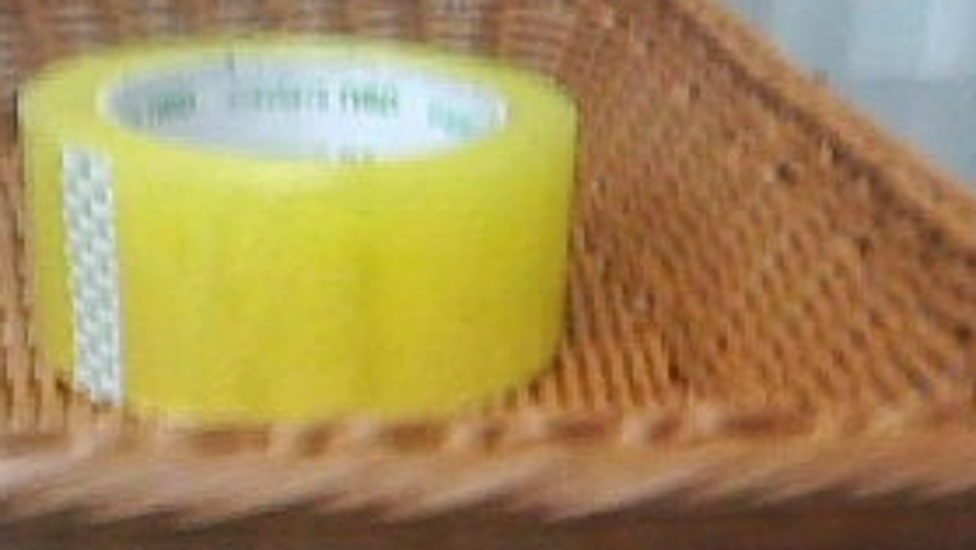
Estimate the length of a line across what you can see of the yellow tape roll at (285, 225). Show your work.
Actual size: about 10.1 cm
Opposite edges: (33, 229), (568, 229)
Size in pixels = 568 - 33 = 535 px
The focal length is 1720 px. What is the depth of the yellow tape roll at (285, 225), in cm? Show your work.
Distance from the camera = focal length * actual size / size in pixels = 1720 * 10.1 / 535 = 32.5 cm
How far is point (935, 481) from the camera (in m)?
0.213
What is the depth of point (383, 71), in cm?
37.6
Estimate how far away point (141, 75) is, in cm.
35.8
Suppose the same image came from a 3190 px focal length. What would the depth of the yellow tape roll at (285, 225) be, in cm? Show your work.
Distance from the camera = focal length * actual size / size in pixels = 3190 * 10.1 / 535 = 60.2 cm
